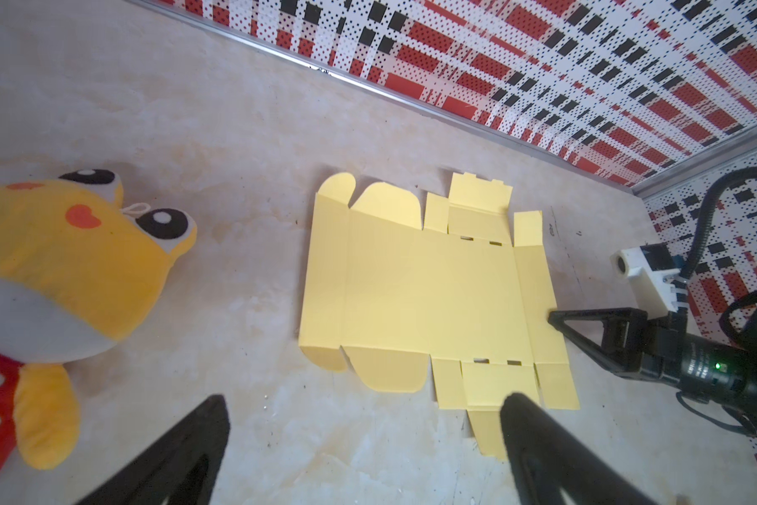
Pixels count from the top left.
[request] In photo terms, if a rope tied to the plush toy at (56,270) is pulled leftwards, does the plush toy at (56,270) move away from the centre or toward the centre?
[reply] Away from the centre
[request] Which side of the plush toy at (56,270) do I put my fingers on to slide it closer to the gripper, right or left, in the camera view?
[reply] Left
